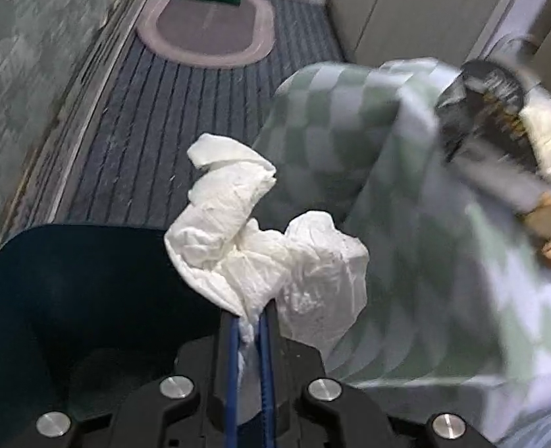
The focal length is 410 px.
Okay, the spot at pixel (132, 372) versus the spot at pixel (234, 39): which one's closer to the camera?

The spot at pixel (132, 372)

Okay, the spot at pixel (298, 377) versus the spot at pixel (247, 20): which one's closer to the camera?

The spot at pixel (298, 377)

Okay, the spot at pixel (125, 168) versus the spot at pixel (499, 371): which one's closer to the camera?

The spot at pixel (499, 371)

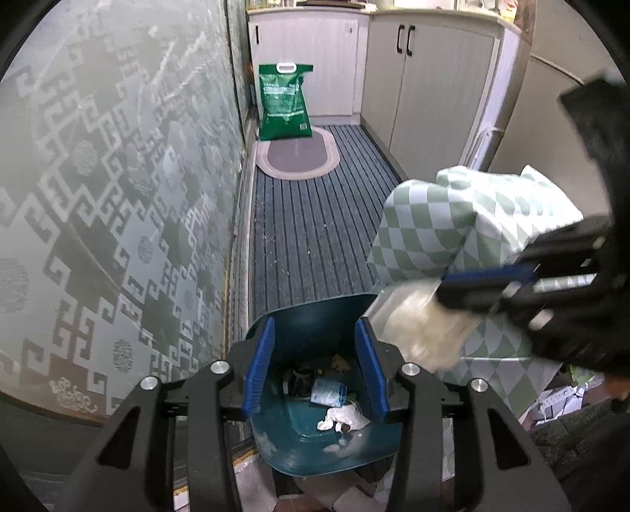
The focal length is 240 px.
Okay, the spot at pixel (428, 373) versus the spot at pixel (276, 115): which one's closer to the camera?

The spot at pixel (428, 373)

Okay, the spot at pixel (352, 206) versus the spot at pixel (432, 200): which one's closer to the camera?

The spot at pixel (432, 200)

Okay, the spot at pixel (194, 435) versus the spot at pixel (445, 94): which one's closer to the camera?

The spot at pixel (194, 435)

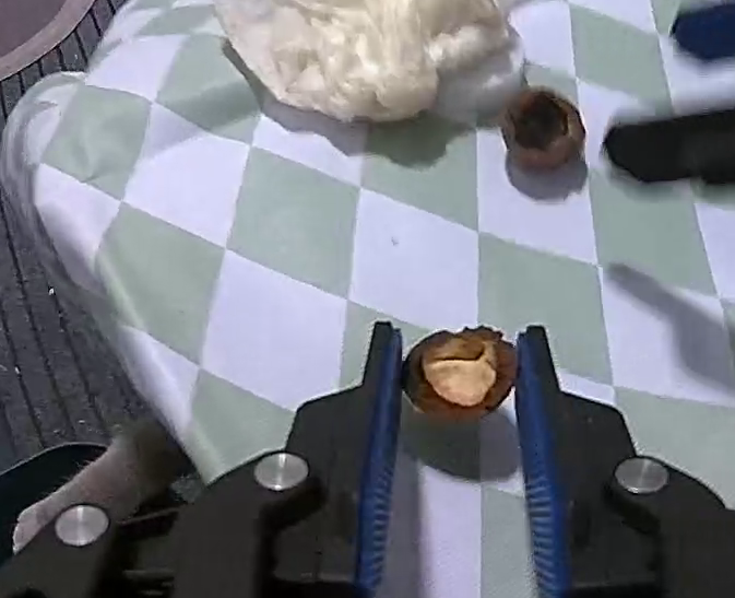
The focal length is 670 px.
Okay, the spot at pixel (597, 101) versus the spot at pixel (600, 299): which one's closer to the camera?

The spot at pixel (600, 299)

